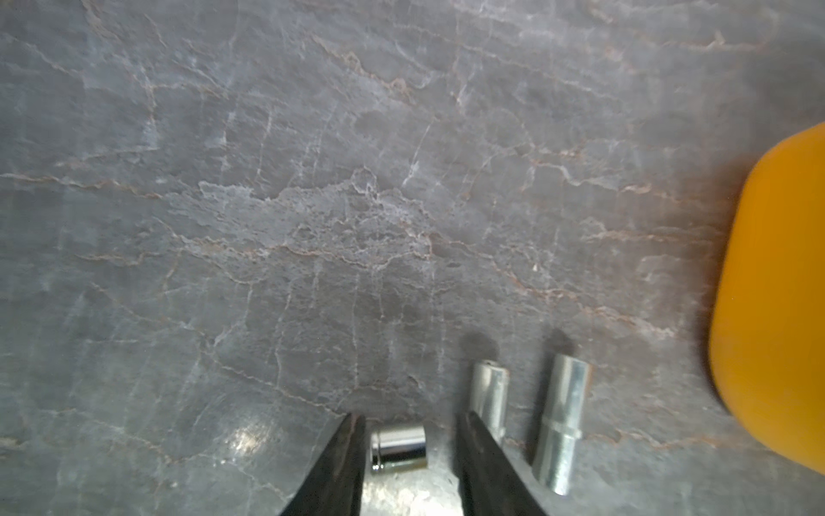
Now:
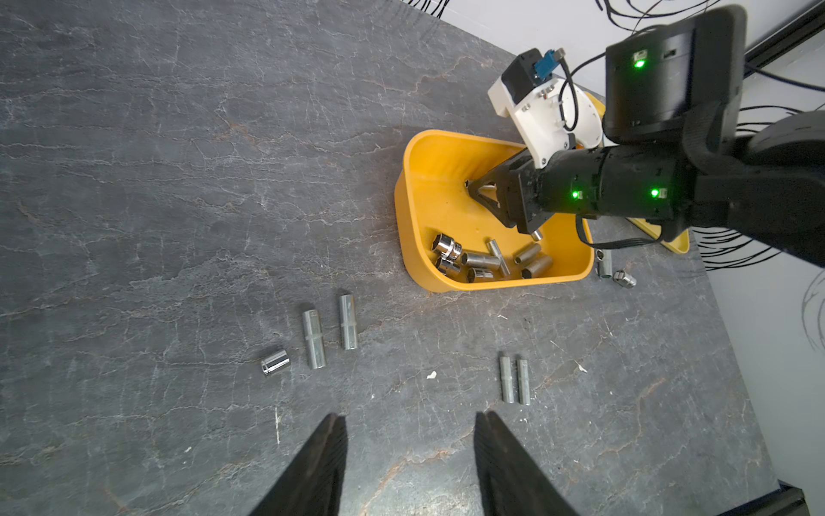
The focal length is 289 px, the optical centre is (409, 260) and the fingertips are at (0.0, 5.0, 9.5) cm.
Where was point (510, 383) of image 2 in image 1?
out of view
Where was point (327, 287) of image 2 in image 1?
[534, 318]
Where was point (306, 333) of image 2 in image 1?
[472, 404]
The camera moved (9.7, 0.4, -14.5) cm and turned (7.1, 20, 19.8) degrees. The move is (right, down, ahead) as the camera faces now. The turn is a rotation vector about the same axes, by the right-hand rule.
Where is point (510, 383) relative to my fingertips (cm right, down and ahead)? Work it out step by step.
Same point in image 1: out of view, so can't triangulate
Depth by eye ≈ 32.3 cm
Right of the camera ≈ 11.3 cm
Down from the camera ≈ 12.8 cm
From the fingertips = (right, down, depth) - fingertips = (11.3, 12.8, 32.3) - (0.0, 5.0, 9.5) = (11.3, 7.8, 22.8) cm
Between the fingers? no
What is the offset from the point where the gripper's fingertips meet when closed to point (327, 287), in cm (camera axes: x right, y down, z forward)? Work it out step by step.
Same point in image 1: (534, 318)
Lens distortion: small
Corrected for the turn = (534, 318) rotated by (-7.1, -20, -19.8) degrees = (446, 322)
Shift in x = 446 - 327 = 119 px
Pixels from centre = 446 - 409 = 37 px
Depth = (focal length × move right - pixels from centre × move ahead) / shift = (289 × 9.7 - 37 × (-14.5)) / 119 = (2803.3 - (-536.5)) / 119 = 3339.8 / 119 = 28.1 cm
Right of the camera ≈ -8.0 cm
Down from the camera ≈ 2.4 cm
From the fingertips = (right, down, depth) - fingertips = (-8.0, 2.4, 28.1) - (0.0, 5.0, 9.5) = (-8.0, -2.6, 18.6) cm
Between the fingers? no
